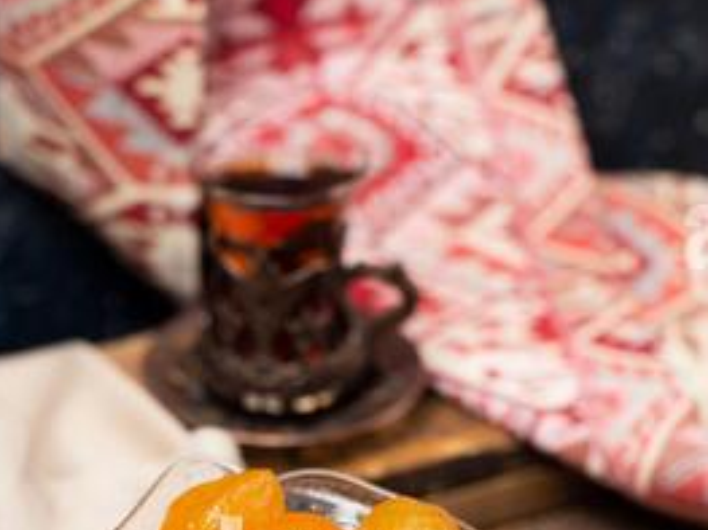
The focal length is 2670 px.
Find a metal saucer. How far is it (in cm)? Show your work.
Position in the image: (284, 429)
Edges: (146, 380), (415, 402)
Size in the image = √((415 − 146)² + (402 − 380)²) = 270 px
Actual size ≈ 9.0 cm
Distance from the camera = focal length × actual size / size in the image = 2670 × 9.0 / 270 = 89.0 cm
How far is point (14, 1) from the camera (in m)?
0.909
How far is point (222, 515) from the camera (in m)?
0.658
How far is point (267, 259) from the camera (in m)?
0.853
